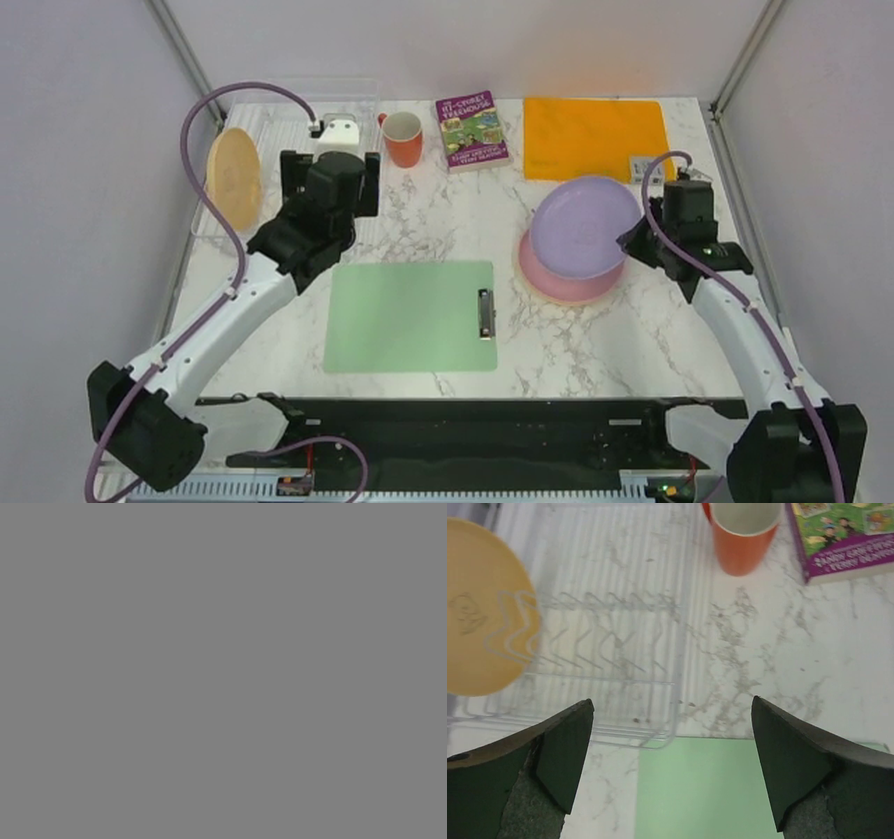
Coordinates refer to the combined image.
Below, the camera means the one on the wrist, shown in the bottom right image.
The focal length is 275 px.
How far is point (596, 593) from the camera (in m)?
0.431
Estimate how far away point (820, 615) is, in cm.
37.8
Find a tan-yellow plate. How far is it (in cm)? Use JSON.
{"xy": [482, 622], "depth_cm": 34.5}
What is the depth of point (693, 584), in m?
0.413
